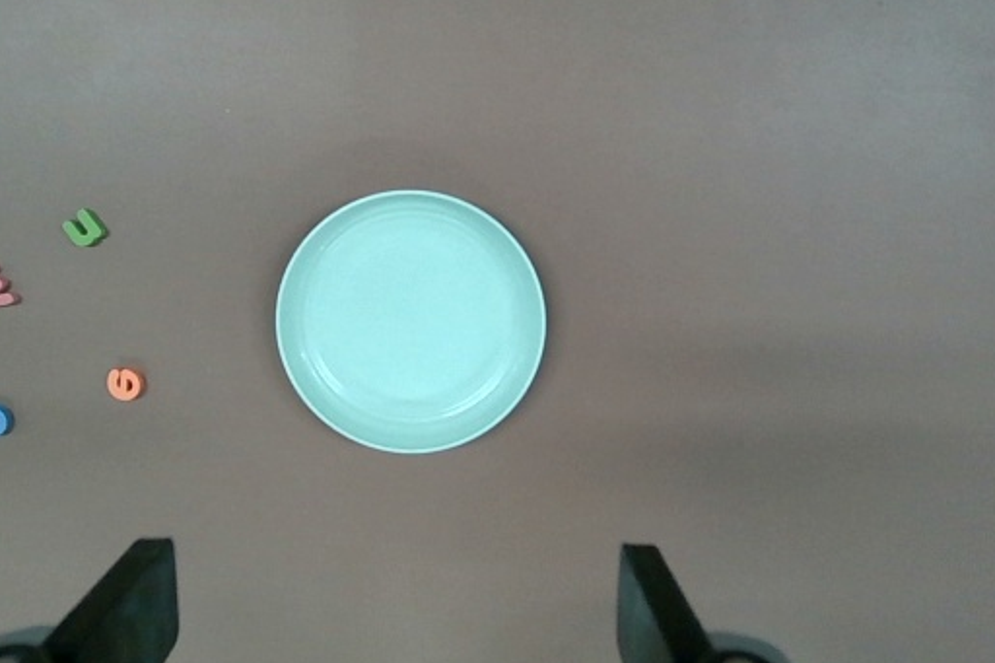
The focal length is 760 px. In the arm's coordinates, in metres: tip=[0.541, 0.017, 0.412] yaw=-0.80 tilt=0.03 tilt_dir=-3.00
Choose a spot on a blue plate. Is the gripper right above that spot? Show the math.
Blue plate: at (412, 298)
Going straight down, the gripper lands at: (445, 287)
Gap right in the image ≈ -0.025 m
Gap up in the image ≈ -0.007 m
Image right, in the arm's axes = (cos(yaw), sin(yaw)) = (cos(-0.80), sin(-0.80)) = (0.697, -0.717)
Image up, in the arm's axes = (-sin(yaw), cos(yaw)) = (0.717, 0.697)
Move = gap right × image right + gap up × image up = -0.025 × (0.697, -0.717) + (-0.007) × (0.717, 0.697) = (-0.022, 0.013) m
Target = tip + move = (0.541, 0.017) + (-0.022, 0.013) = (0.519, 0.030) m
Length of the move = √((-0.022)² + 0.013²) = 0.026 m
Lined up (within 0.02 m)? 0.026 ≥ 0.02, so no
